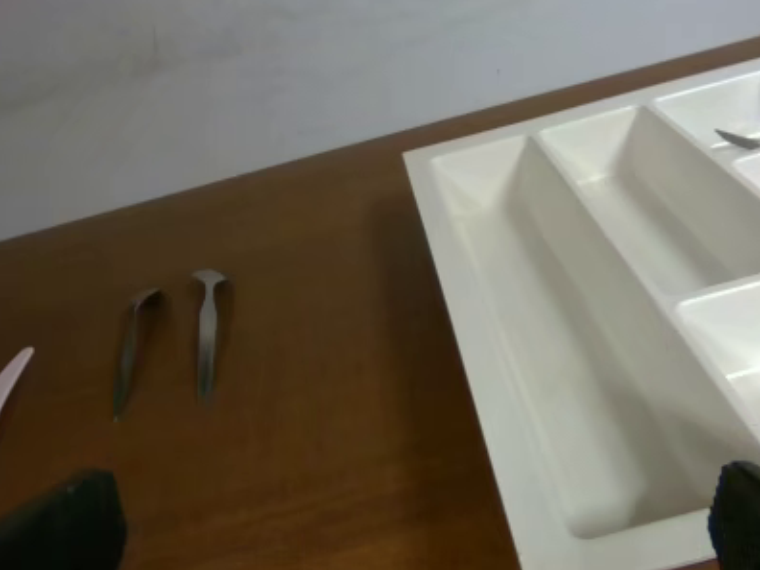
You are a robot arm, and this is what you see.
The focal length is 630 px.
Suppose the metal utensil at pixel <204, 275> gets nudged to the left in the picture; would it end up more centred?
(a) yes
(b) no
(b) no
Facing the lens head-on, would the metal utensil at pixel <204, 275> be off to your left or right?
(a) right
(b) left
(a) right
